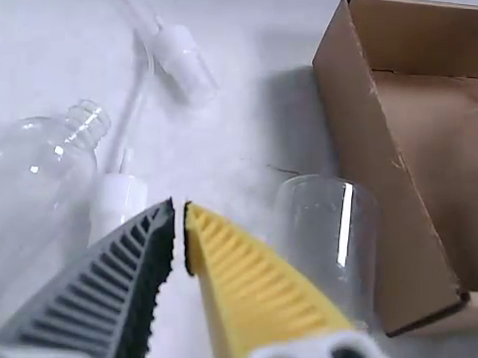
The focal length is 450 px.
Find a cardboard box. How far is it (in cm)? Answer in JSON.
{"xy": [409, 70], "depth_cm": 27.3}
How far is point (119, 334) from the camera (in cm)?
8.1
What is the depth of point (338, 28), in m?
0.241
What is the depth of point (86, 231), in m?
0.194
